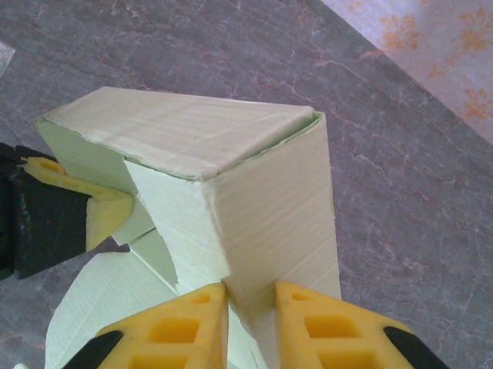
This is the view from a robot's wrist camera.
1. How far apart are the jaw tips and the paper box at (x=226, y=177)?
4.2 cm
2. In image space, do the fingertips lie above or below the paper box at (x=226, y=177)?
below
